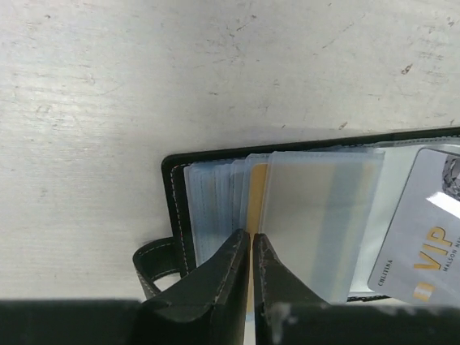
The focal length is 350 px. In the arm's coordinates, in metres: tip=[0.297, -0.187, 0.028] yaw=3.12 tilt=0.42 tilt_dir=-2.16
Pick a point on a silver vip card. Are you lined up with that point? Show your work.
Silver vip card: pixel (440, 239)
Where the gripper would land: (246, 225)
Offset right in the picture: about 0.096 m
Offset up in the picture: about -0.016 m
Picture right, in the arm's axes = (cos(yaw), sin(yaw)) = (cos(3.12), sin(3.12)) = (-1.000, 0.022)
Picture up, in the arm's axes = (-sin(yaw), cos(yaw)) = (-0.022, -1.000)
Move = offset right * picture right + offset up * picture up = 0.096 * (-1.000, 0.022) + (-0.016) * (-0.022, -1.000) = (-0.096, 0.018) m
Goal = tip + move = (0.297, -0.187) + (-0.096, 0.018) = (0.201, -0.169) m
Length of the move = sqrt((-0.096)^2 + 0.018^2) = 0.098 m
Lined up (within 0.02 m)? 0.098 >= 0.02, so no
